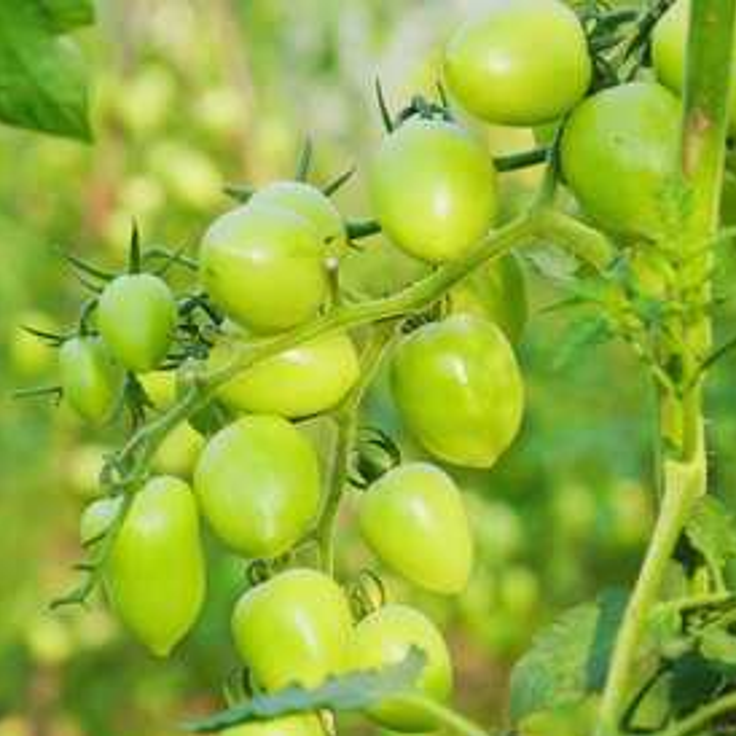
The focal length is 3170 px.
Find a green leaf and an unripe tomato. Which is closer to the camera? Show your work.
Green leaf: pixel (320, 697), depth ≈ 62.0 cm
Unripe tomato: pixel (157, 565), depth ≈ 72.7 cm
Compare the depths: 62.0 < 72.7
Closer: green leaf
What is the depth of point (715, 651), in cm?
65.1
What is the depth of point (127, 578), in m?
0.731
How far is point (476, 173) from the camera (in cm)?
70.1
